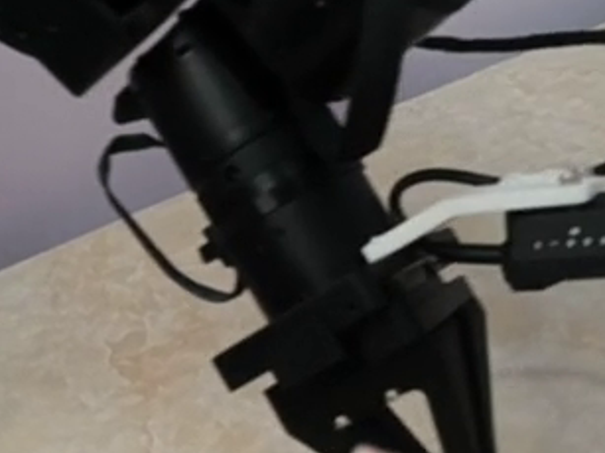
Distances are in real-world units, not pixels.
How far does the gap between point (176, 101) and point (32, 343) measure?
37.9cm

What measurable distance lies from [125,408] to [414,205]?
246mm

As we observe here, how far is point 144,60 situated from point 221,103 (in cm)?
3.4

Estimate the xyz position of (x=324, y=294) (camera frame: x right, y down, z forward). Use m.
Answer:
(0.007, 0.021, 0.305)

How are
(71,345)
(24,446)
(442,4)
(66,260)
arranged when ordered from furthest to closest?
(66,260) → (71,345) → (24,446) → (442,4)

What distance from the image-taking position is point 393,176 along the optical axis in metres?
0.73

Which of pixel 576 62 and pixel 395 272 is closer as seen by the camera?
pixel 395 272

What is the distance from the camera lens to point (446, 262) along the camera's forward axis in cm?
33.5

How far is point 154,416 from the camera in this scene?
0.56 m

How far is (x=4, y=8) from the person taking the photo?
32.7 cm

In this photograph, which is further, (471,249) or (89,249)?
(89,249)

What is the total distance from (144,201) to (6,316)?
188 mm

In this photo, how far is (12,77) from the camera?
2.570 feet

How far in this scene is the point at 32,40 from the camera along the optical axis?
0.33 meters

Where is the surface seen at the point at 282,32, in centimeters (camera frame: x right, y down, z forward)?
(-0.6, -5.9, 30.8)

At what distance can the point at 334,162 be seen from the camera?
1.096 ft

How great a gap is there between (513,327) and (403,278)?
0.25 m

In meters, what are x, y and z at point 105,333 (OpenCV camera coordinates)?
(-0.130, 0.071, 0.652)

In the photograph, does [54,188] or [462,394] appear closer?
[462,394]

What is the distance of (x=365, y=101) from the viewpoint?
30.9 cm

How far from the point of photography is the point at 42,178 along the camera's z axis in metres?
0.82

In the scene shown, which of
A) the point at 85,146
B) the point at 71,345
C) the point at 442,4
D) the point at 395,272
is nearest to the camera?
the point at 442,4

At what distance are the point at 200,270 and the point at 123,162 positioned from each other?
188 millimetres
